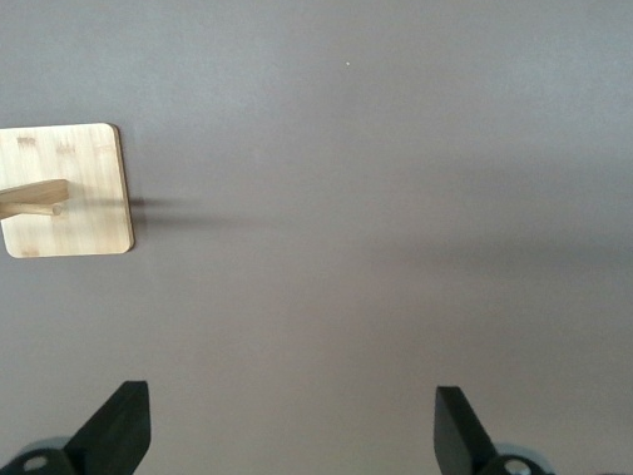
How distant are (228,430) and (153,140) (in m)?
0.404

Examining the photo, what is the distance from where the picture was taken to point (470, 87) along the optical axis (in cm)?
55.8

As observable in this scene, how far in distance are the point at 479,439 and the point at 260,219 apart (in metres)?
0.505

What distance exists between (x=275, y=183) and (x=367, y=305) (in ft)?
0.640

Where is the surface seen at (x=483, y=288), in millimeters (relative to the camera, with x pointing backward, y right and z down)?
(-616, 212, 65)

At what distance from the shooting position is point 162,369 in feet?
2.174

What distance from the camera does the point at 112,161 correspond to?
58.6 centimetres

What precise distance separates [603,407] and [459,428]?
657mm

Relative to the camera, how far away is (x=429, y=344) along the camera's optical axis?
25.07 inches

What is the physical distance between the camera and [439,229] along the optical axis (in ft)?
1.969

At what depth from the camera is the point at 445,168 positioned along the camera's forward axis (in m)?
0.582

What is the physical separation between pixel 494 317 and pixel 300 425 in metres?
0.301

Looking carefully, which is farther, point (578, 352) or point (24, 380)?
point (24, 380)

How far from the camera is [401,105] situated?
567 mm

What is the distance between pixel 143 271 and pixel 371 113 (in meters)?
0.350

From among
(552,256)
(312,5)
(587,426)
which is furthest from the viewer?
(587,426)

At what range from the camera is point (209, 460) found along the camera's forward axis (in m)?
0.694

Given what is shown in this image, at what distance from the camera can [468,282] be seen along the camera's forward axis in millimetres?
615

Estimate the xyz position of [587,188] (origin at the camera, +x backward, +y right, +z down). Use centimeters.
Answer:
(-58.1, 32.9, -6.0)

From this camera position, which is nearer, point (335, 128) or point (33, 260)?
point (335, 128)

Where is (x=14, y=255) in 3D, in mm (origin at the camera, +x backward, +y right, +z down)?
(-619, -384, 22)

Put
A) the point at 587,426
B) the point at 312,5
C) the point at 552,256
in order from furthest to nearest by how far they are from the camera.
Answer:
the point at 587,426
the point at 552,256
the point at 312,5

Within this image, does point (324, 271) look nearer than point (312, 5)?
No
